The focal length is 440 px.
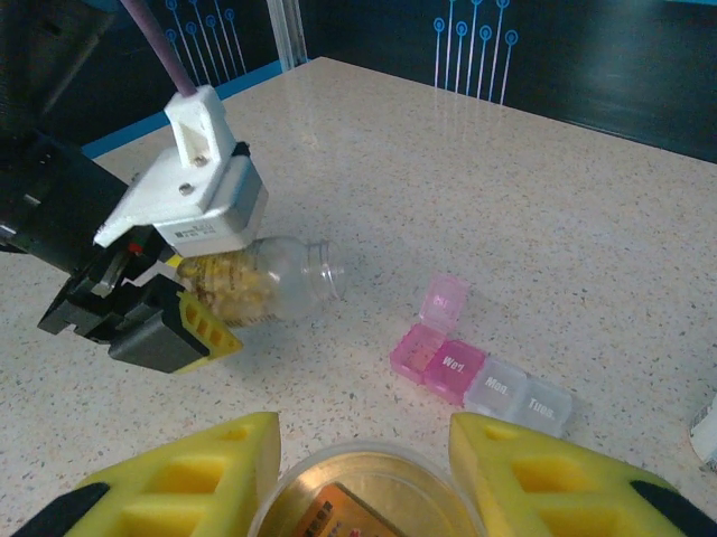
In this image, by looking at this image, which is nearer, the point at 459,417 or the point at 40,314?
the point at 459,417

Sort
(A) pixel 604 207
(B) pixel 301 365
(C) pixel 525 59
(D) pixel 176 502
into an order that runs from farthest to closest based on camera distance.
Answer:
(C) pixel 525 59
(A) pixel 604 207
(B) pixel 301 365
(D) pixel 176 502

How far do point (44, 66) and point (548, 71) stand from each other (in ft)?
1.732

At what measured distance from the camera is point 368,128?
1.915 feet

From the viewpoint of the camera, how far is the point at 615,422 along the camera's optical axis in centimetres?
27.8

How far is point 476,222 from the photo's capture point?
429 millimetres

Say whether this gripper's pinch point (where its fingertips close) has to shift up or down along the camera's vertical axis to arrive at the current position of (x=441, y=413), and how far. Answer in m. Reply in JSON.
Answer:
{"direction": "down", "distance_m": 0.060}

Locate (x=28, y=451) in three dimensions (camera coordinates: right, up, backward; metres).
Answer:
(-0.230, -0.124, -0.301)

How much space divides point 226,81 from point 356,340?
0.631m

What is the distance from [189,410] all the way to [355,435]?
0.399ft

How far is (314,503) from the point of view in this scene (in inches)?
2.93

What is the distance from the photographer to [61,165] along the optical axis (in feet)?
0.679

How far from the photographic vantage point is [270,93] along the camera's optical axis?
0.700 metres

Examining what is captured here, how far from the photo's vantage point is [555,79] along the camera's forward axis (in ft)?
1.737

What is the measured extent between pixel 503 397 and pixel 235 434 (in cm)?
22.9

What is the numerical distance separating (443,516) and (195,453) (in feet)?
0.137

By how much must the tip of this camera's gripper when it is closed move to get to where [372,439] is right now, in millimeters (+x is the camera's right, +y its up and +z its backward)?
(7, -74, -193)

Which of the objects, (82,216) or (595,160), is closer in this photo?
(82,216)

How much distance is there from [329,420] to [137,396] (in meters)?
0.148

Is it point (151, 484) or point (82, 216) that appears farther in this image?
point (82, 216)

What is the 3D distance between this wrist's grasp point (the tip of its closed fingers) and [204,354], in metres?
0.166

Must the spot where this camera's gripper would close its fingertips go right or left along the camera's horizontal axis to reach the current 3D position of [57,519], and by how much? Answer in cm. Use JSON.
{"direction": "left", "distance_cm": 4.0}

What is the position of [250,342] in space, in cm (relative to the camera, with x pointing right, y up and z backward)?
(-8.8, -5.6, -35.1)

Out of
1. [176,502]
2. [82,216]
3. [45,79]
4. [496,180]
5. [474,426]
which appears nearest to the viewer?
[176,502]

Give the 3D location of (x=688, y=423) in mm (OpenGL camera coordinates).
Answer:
(207, -95, -274)

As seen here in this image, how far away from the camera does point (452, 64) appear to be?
61.8 centimetres

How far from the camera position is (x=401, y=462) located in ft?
0.248
